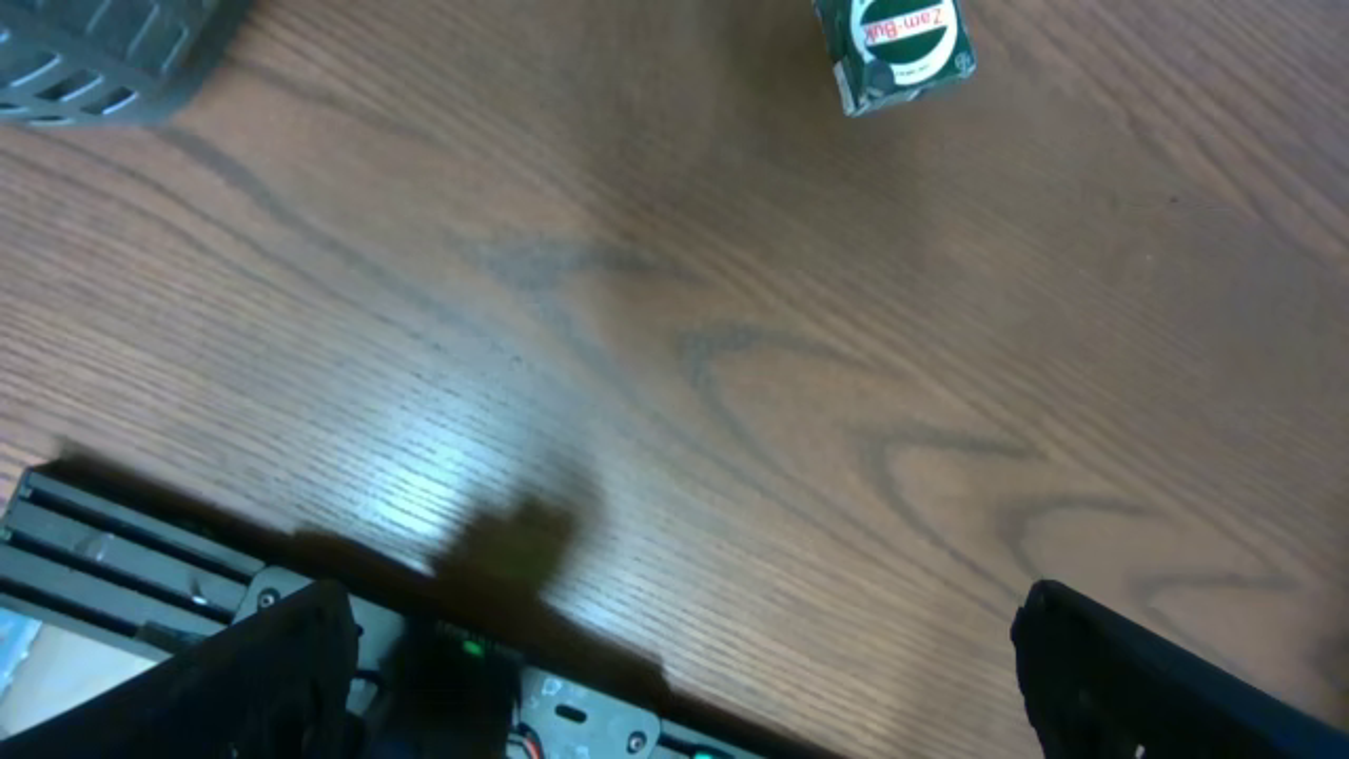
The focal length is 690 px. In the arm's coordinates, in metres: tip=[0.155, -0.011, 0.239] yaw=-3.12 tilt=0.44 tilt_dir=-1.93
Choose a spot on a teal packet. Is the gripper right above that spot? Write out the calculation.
Teal packet: pixel (901, 51)
Going straight down, the gripper lands at: (589, 420)
Offset right in the image ≈ 0.144 m
Offset up in the image ≈ 0.179 m
Image right, in the arm's axes = (cos(yaw), sin(yaw)) = (cos(-3.12), sin(-3.12)) = (-1.000, -0.022)
Image up, in the arm's axes = (-sin(yaw), cos(yaw)) = (0.022, -1.000)
Move = offset right × image right + offset up × image up = 0.144 × (-1.000, -0.022) + 0.179 × (0.022, -1.000) = (-0.140, -0.182) m
Goal = tip + move = (0.155, -0.011) + (-0.140, -0.182) = (0.015, -0.193) m
Distance to move = √((-0.140)² + (-0.182)²) = 0.230 m
Lined up (within 0.02 m)? 0.230 ≥ 0.02, so no
